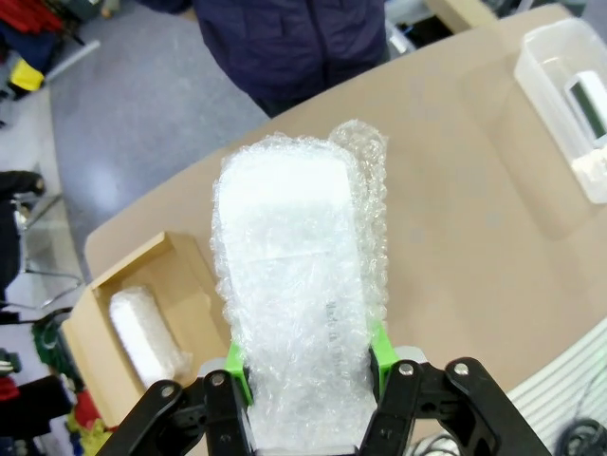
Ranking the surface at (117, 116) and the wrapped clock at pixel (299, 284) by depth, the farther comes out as the surface at (117, 116).
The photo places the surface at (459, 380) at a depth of 95 millimetres.
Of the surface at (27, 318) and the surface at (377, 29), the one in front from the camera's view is the surface at (377, 29).
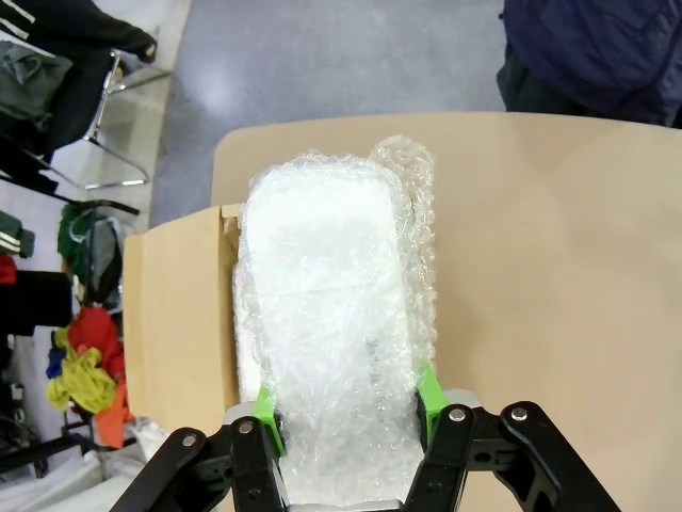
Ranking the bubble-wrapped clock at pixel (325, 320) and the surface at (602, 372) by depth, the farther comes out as the surface at (602, 372).
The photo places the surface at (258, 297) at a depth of 114 millimetres.
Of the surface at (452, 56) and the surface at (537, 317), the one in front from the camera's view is the surface at (537, 317).
